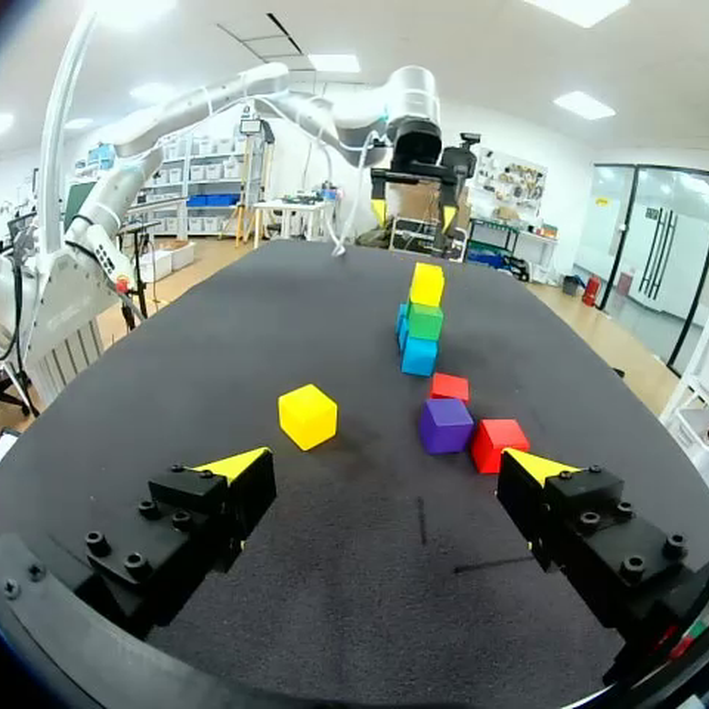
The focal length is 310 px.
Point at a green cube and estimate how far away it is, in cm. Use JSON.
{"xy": [426, 318], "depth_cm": 30.8}
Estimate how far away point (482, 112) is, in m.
3.642
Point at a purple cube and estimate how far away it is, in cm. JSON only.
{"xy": [445, 420], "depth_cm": 21.4}
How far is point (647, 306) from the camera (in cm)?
311.1
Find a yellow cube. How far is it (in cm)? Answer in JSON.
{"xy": [307, 412], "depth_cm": 19.6}
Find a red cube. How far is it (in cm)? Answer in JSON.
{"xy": [498, 435], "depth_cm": 20.8}
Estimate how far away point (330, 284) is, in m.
0.514
